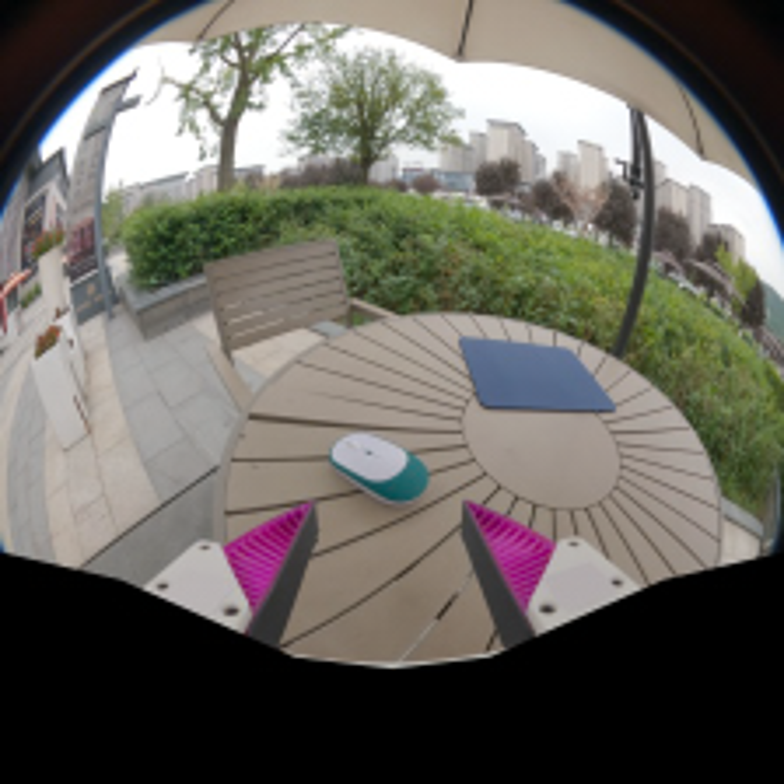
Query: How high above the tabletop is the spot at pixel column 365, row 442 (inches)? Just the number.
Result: 0.9
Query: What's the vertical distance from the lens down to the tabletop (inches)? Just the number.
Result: 9.7
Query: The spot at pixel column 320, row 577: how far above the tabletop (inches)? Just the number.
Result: 0.0
